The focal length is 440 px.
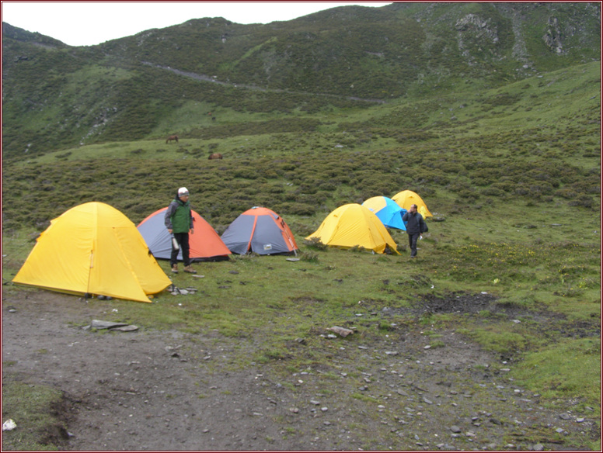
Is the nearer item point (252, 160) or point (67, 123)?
point (252, 160)

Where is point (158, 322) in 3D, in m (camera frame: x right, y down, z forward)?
(-2.68, 1.79, 8.18)

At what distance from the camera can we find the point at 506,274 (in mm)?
13781

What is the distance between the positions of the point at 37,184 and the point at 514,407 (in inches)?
1318

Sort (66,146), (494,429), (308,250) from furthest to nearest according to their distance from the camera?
(66,146)
(308,250)
(494,429)

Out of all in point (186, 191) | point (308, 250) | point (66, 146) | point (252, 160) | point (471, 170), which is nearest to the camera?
point (186, 191)

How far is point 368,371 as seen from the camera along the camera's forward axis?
720cm

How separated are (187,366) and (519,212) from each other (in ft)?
78.7

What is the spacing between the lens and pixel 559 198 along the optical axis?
90.0 ft

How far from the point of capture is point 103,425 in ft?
16.2

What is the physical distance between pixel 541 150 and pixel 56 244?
123 feet

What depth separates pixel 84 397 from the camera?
542cm

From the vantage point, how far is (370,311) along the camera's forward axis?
34.5 feet

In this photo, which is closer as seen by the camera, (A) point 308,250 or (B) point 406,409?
(B) point 406,409

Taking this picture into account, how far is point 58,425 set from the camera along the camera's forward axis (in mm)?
4719

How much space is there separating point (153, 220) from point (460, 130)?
156 ft

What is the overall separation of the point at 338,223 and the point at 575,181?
20.9m

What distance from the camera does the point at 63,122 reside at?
7656cm

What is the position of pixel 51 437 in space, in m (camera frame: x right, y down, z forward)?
(-2.57, 2.17, 4.51)

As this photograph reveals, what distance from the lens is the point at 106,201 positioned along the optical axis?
26.4 metres

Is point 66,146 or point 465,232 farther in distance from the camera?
point 66,146

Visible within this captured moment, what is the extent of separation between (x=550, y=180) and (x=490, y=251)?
16.7 m

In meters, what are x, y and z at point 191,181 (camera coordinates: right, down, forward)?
(-8.00, -3.31, 31.86)
